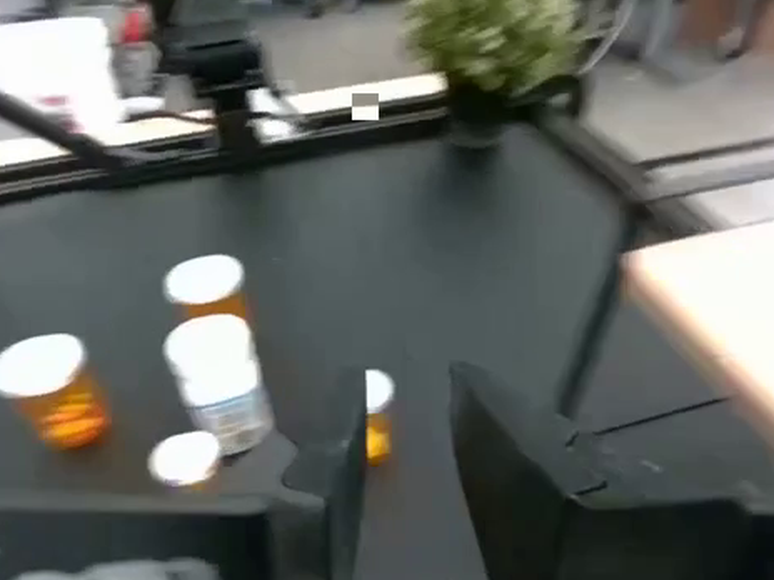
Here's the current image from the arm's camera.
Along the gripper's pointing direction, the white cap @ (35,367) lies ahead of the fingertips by 7.6 inches.
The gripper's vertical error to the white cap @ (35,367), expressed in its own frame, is 4.1 inches down.
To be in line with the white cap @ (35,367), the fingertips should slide 8.1 inches to the left.
